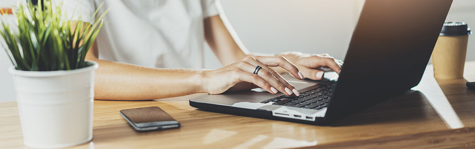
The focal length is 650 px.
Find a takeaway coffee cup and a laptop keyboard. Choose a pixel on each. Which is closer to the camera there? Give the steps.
Takeaway coffee cup: pixel (451, 51), depth ~ 171.1 cm
Laptop keyboard: pixel (306, 98), depth ~ 135.7 cm
Compare the depths: 135.7 < 171.1
Closer: laptop keyboard
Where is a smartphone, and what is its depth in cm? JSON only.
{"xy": [149, 119], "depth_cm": 124.5}
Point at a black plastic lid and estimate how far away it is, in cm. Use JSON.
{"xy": [455, 29], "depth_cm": 168.5}
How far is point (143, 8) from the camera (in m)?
2.02
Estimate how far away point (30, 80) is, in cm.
109.2
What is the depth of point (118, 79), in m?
1.55
